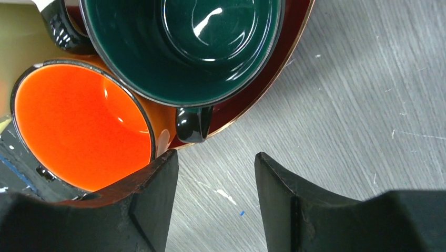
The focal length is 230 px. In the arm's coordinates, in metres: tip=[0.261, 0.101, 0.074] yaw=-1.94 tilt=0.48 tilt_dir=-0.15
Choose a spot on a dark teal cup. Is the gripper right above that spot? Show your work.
Dark teal cup: at (210, 31)
Spot straight below the gripper: (221, 132)
Offset right in the picture ≈ -0.005 m
Offset up in the picture ≈ 0.075 m
Picture right, in the arm's axes = (cos(yaw), sin(yaw)) = (cos(-1.94), sin(-1.94)) = (-0.361, -0.933)
Picture up, in the arm's axes = (-sin(yaw), cos(yaw)) = (0.933, -0.361)
Move = offset right * picture right + offset up * picture up = -0.005 * (-0.361, -0.933) + 0.075 * (0.933, -0.361) = (0.072, -0.022) m
New position = tip + move = (0.261, 0.101) + (0.072, -0.022) = (0.333, 0.079) m
Distance to move = sqrt(0.072^2 + (-0.022)^2) = 0.075 m
Lined up (within 0.02 m)? 0.075 >= 0.02, so no
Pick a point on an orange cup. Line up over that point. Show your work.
Orange cup: at (79, 116)
Spot straight below the gripper: (221, 132)
Offset right in the picture ≈ -0.105 m
Offset up in the picture ≈ 0.017 m
Picture right, in the arm's axes = (cos(yaw), sin(yaw)) = (cos(-1.94), sin(-1.94)) = (-0.361, -0.933)
Picture up, in the arm's axes = (-sin(yaw), cos(yaw)) = (0.933, -0.361)
Move = offset right * picture right + offset up * picture up = -0.105 * (-0.361, -0.933) + 0.017 * (0.933, -0.361) = (0.054, 0.092) m
New position = tip + move = (0.261, 0.101) + (0.054, 0.092) = (0.315, 0.193) m
Distance to move = sqrt(0.054^2 + 0.092^2) = 0.107 m
Lined up to begin with (within 0.02 m)? 0.107 >= 0.02, so no
